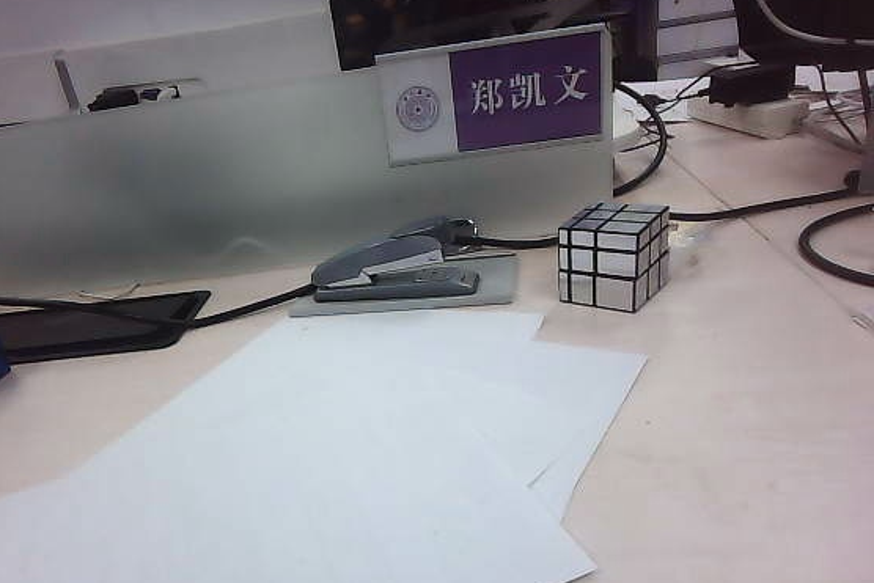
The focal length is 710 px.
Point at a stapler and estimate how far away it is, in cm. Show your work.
Location: (400, 264)
Edge pixels: (392, 233), (396, 297)
Size in the image = sqrt((396 - 392)^2 + (297 - 233)^2) = 64 px
Actual size ≈ 5.2 cm
Distance from the camera = focal length * actual size / size in the image = 710 * 5.2 / 64 = 57.7 cm
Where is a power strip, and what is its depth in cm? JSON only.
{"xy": [774, 118], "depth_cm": 80.0}
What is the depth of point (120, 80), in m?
0.774
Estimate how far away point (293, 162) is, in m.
0.642
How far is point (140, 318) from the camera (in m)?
0.607
